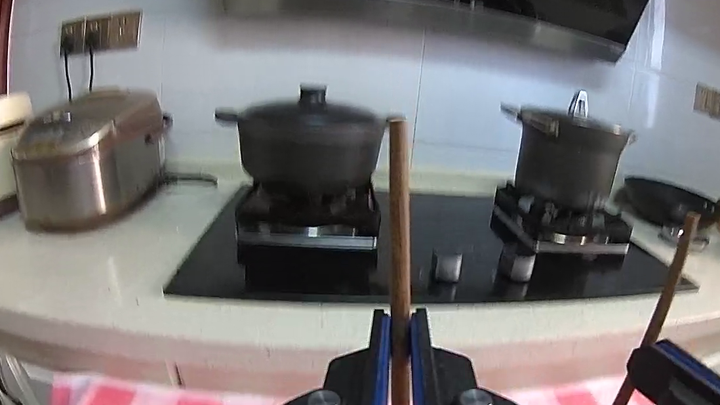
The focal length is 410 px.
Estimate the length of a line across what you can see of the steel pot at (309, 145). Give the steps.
Actual size ~ 14.2 cm
Opposite edges: (295, 101), (321, 193)
Size in pixels = sqrt((321 - 295)**2 + (193 - 101)**2) = 96 px
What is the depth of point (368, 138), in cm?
57.9
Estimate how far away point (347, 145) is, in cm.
55.6
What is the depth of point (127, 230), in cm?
55.4
